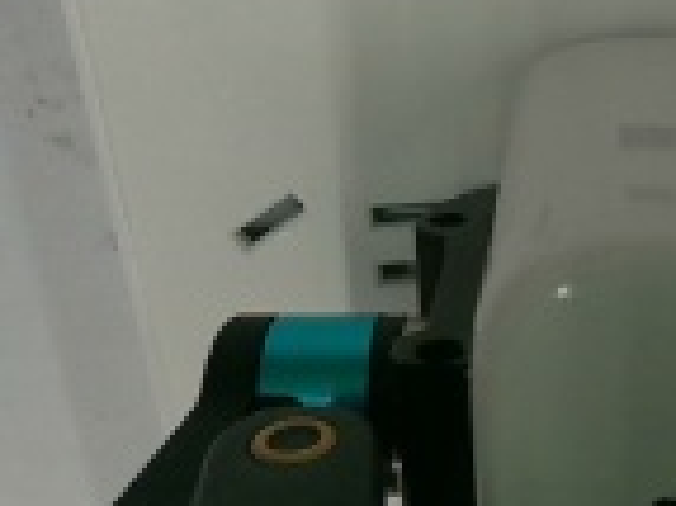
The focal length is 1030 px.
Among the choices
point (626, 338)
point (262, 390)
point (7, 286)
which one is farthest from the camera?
point (7, 286)

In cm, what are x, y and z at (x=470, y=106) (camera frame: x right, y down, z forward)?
(1.3, -1.5, 10.2)

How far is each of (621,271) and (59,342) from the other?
0.11 meters

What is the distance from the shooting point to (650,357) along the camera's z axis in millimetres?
58

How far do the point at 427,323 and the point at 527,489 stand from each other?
0.02 m

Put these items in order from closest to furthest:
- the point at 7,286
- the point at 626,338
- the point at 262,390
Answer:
the point at 626,338
the point at 262,390
the point at 7,286

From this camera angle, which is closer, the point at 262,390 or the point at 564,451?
the point at 564,451

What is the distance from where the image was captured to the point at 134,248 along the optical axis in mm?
113

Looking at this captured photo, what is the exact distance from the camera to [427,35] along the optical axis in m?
0.10

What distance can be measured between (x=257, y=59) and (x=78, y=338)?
6.4 centimetres

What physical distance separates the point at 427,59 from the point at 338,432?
1.64 inches

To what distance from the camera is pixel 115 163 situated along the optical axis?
110mm

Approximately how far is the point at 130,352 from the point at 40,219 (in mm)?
22

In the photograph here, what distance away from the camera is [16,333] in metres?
0.15

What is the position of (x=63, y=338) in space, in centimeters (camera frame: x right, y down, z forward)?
(-3.7, 1.2, 15.3)

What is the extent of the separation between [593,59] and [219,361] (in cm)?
4.4

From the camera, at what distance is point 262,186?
0.11 metres

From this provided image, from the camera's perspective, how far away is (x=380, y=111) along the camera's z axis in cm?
10.3

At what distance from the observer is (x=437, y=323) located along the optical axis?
0.266 feet

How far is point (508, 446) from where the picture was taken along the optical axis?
0.06 m

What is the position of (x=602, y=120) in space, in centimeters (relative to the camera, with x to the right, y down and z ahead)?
(1.8, -0.9, 6.9)

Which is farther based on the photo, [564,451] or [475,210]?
[475,210]

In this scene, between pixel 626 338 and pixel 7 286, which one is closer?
pixel 626 338
